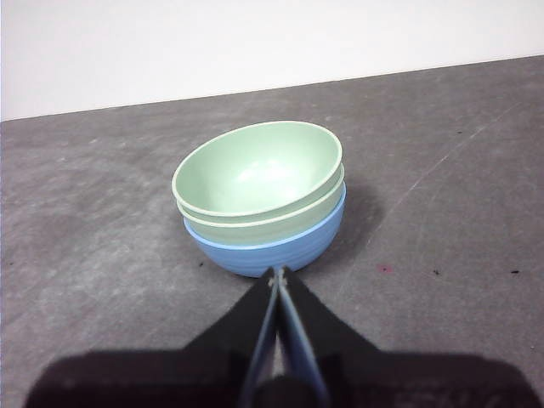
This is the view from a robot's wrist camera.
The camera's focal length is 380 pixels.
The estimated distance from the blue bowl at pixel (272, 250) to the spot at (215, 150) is 12 cm.
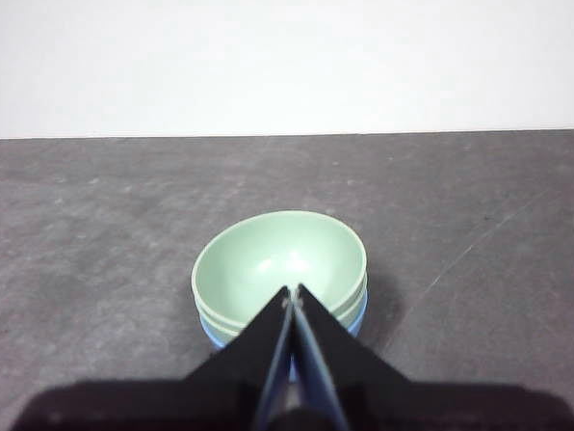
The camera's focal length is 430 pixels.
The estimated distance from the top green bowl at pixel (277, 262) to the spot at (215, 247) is 7 cm.
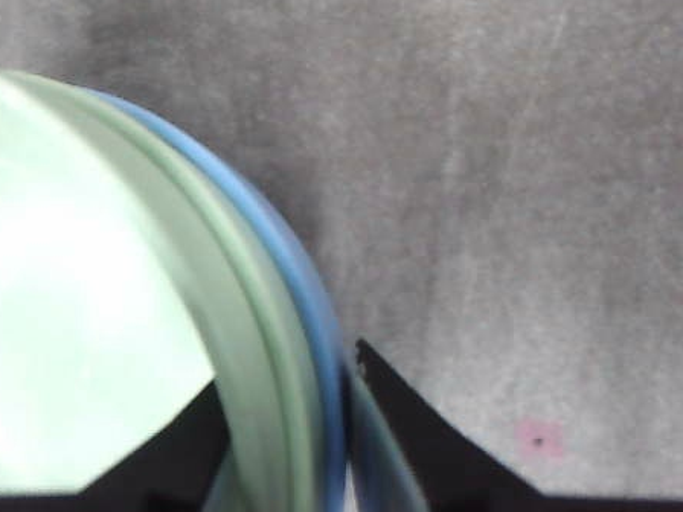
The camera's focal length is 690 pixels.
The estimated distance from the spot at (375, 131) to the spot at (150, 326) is 8 cm.
